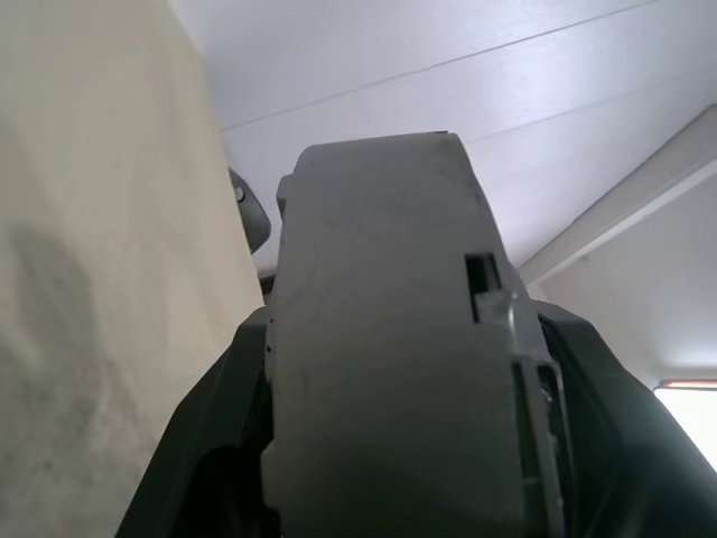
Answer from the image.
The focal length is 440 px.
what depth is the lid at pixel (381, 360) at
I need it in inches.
around 2.4 inches

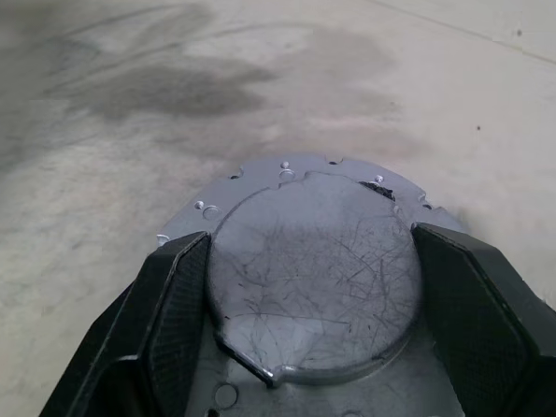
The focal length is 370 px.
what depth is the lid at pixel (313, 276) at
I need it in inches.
around 3.8 inches

